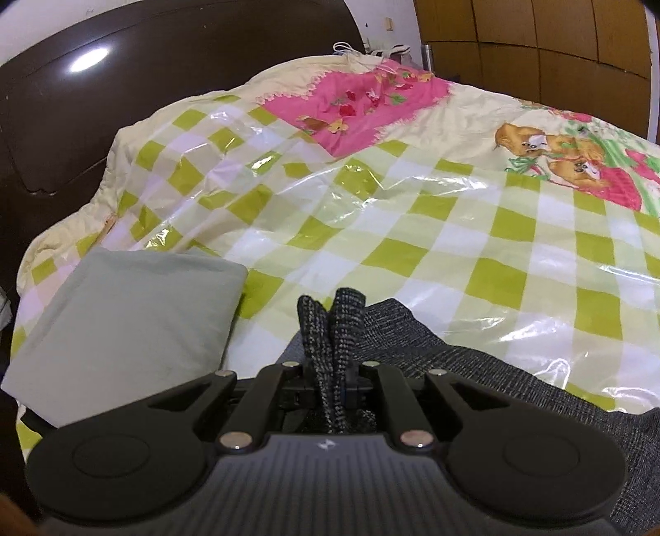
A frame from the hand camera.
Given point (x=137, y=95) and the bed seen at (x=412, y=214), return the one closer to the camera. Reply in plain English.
Of point (x=137, y=95) and the bed seen at (x=412, y=214), the one in front from the camera's view is the bed seen at (x=412, y=214).
